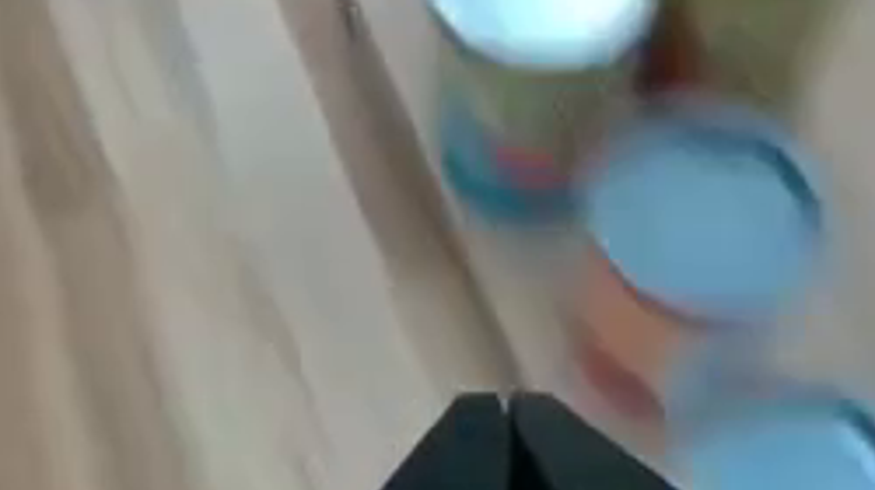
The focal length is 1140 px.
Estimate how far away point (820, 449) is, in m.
0.312
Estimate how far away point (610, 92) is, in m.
0.352
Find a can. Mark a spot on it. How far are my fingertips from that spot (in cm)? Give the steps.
Where the fingertips would meet: at (510, 450), depth: about 10.9 cm
Can: at (701, 194), depth: about 31.9 cm
Ahead = object depth - fingertip depth = 31.9 - 10.9 = 21.0 cm
Right of the fingertips: about 7.4 cm
Down from the fingertips: about -3.6 cm
Straight-line distance = sqrt(ahead^2 + right^2 + down^2) = sqrt(21.0^2 + 7.4^2 + (-3.6)^2) = 22.6 cm
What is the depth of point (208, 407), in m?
0.429
